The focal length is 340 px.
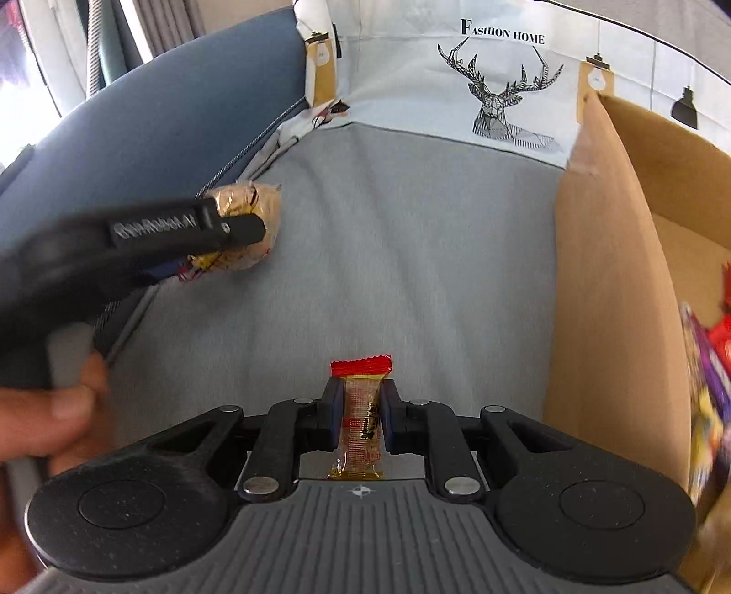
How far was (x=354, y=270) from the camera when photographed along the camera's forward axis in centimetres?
25.8

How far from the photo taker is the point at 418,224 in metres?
0.282

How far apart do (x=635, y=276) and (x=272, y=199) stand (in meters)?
0.205

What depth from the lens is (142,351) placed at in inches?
8.89

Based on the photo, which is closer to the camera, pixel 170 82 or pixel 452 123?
pixel 170 82

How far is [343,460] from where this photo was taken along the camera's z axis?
4.59 inches

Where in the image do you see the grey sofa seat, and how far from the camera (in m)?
[411,238], 0.272 m

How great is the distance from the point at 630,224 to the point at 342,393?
14.4 centimetres

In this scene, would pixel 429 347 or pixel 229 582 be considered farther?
pixel 429 347

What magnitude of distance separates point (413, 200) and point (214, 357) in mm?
214

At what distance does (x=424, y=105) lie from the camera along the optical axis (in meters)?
0.418

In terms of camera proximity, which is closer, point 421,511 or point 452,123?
point 421,511

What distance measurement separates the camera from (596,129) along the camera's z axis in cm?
17.2

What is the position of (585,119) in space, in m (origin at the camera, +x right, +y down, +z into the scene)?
(0.179, -0.149, 0.199)

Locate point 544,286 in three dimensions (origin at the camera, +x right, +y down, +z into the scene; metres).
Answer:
(0.142, -0.016, 0.239)

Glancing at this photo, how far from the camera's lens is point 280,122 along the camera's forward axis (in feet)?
1.266

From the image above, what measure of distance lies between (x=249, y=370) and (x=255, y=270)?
9.0 centimetres

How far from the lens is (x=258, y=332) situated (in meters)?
0.234
